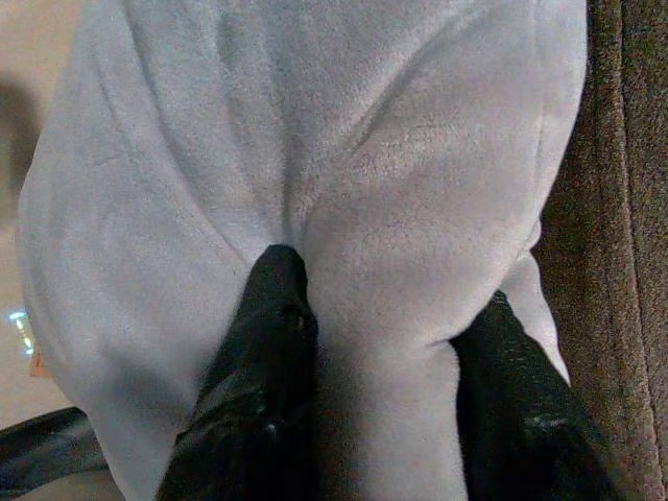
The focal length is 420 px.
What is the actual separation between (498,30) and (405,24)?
1.6 centimetres

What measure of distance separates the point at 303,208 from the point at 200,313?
0.126ft

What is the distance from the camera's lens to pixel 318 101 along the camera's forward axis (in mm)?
78

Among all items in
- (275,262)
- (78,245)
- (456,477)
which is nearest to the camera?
(456,477)

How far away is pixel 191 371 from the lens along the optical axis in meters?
0.102

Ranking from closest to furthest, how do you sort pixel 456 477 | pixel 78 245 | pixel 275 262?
pixel 456 477 → pixel 275 262 → pixel 78 245

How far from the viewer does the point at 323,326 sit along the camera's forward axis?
6.7 centimetres

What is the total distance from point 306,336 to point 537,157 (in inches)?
1.89

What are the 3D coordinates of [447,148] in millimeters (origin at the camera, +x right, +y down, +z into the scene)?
(18, -16, 68)

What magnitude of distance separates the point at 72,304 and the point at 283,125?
8.7 cm

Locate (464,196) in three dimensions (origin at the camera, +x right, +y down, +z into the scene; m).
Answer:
(0.021, -0.008, 0.066)

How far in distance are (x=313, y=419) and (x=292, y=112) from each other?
5.5cm

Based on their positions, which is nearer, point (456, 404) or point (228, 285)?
point (456, 404)

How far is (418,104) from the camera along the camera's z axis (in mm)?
69

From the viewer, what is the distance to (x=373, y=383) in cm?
6.2

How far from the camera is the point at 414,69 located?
0.230ft

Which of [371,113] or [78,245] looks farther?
[78,245]

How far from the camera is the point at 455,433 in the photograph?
61 millimetres

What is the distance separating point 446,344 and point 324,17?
0.196 feet

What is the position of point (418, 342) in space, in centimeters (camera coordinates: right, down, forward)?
(1.2, 1.4, 6.3)

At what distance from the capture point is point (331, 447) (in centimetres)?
6.1

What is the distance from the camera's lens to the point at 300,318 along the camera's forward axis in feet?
0.214

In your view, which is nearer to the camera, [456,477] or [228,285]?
[456,477]
